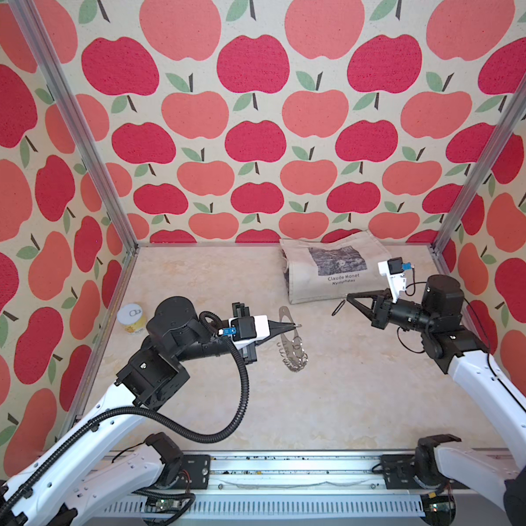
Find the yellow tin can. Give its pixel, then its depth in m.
(132, 316), 0.972 m
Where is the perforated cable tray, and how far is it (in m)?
(310, 505), 0.714 m
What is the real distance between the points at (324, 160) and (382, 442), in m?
0.824
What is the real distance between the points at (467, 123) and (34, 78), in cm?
115.0
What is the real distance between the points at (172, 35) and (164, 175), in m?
0.391
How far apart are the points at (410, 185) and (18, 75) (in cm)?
111.1
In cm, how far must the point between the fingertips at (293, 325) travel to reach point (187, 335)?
18.3
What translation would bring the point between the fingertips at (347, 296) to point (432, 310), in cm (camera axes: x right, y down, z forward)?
13.2, 1.7, -12.7
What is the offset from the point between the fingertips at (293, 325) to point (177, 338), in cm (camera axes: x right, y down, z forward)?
-17.6, 0.5, -8.6
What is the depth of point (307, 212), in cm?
118.0
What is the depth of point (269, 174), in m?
1.068
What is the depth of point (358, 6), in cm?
74.9
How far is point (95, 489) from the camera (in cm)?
51.5
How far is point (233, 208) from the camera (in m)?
1.167
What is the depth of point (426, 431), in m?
0.807
